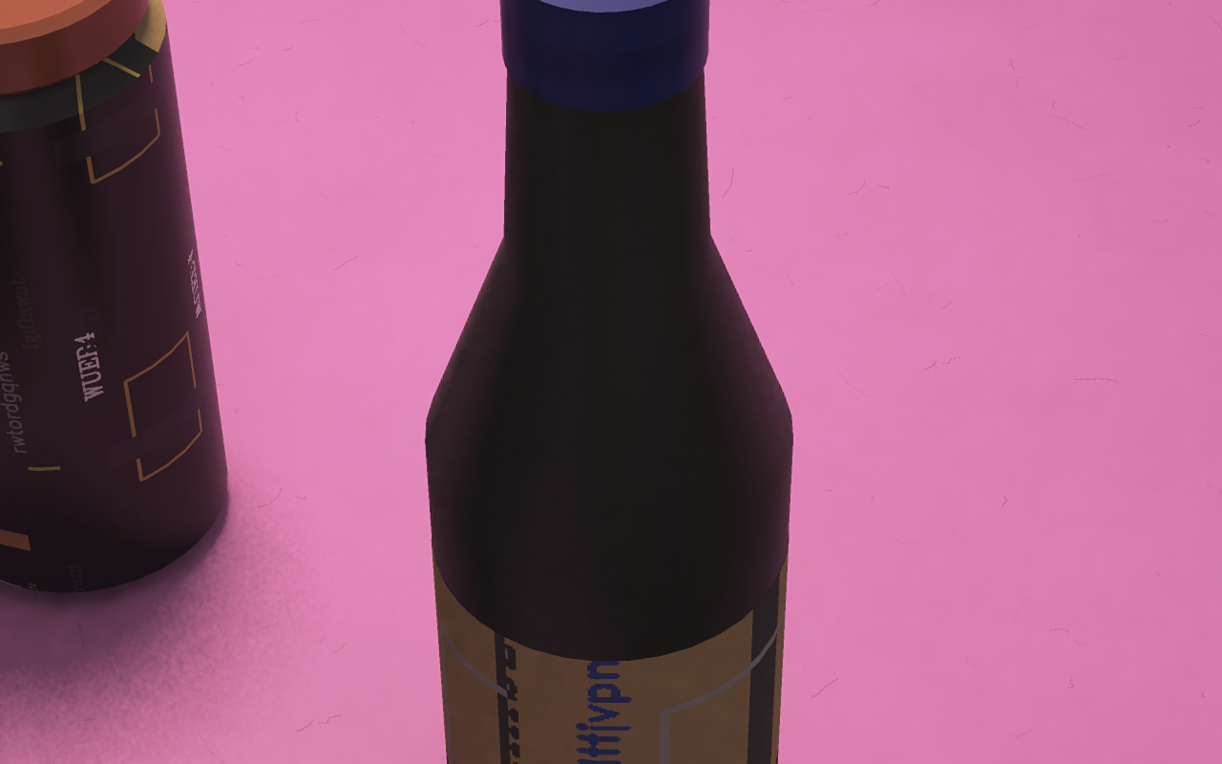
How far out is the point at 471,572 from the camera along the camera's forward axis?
464 mm

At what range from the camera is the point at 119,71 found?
0.55 m

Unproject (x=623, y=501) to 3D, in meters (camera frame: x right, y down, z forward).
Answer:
(0.002, 0.018, 0.444)

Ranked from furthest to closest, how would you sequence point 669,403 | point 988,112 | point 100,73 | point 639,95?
1. point 988,112
2. point 100,73
3. point 669,403
4. point 639,95

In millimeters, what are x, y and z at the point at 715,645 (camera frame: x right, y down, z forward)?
(17, 43, 468)

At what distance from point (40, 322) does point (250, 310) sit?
13.2 cm

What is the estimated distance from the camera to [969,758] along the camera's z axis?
596mm

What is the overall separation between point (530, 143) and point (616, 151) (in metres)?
0.01

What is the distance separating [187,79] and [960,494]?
249mm

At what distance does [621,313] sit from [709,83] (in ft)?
1.13

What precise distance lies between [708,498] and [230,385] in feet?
0.84

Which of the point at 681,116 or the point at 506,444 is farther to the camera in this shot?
the point at 506,444

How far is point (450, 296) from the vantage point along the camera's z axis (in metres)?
0.70

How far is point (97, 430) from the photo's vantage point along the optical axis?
59.5 cm

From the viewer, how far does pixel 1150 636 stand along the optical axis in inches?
24.45

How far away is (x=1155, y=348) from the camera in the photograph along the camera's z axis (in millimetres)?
689

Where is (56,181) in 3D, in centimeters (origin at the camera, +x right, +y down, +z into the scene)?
(-10.6, -3.8, 55.1)

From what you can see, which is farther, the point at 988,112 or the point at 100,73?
the point at 988,112

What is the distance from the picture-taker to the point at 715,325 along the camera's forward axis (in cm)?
44.2

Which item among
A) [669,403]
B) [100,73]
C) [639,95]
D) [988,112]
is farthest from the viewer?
[988,112]

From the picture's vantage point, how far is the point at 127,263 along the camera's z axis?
0.57 metres

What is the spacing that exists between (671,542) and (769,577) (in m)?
0.03
